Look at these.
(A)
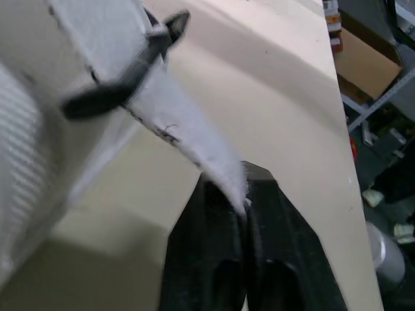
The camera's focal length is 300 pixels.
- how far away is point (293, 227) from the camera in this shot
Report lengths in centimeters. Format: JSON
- {"estimate_cm": 6.3}
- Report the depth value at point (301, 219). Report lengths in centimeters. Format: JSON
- {"estimate_cm": 6.5}
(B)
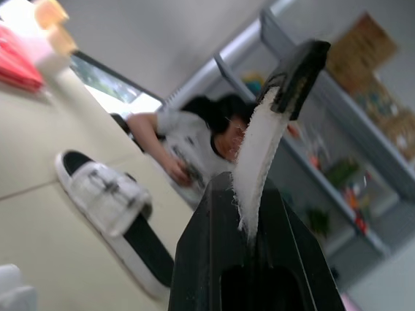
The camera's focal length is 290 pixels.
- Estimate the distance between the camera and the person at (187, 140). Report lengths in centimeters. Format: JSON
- {"estimate_cm": 117.8}
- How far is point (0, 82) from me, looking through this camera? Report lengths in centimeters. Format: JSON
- {"estimate_cm": 45.1}
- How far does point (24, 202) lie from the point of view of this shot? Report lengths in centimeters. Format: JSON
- {"estimate_cm": 33.6}
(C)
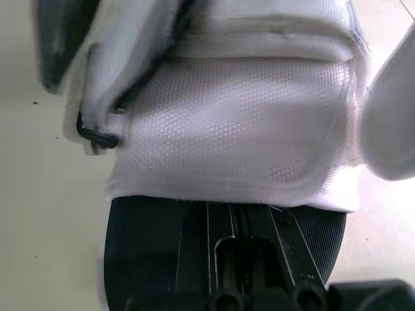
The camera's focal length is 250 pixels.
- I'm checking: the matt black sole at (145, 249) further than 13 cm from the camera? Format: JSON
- {"estimate": false}
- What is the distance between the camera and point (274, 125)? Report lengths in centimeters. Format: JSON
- {"estimate_cm": 7.9}
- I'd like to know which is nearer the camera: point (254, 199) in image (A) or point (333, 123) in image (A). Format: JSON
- {"estimate": "point (254, 199) in image (A)"}
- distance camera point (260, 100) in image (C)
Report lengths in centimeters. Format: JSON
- {"estimate_cm": 7.7}
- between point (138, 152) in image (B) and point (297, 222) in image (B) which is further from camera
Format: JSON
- {"estimate": "point (138, 152) in image (B)"}
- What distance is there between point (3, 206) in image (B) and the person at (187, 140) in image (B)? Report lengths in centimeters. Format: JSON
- {"estimate_cm": 89.0}
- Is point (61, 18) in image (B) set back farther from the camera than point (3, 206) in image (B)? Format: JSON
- {"estimate": true}
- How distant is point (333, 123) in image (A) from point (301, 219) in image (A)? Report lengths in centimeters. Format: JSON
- {"estimate_cm": 19.2}
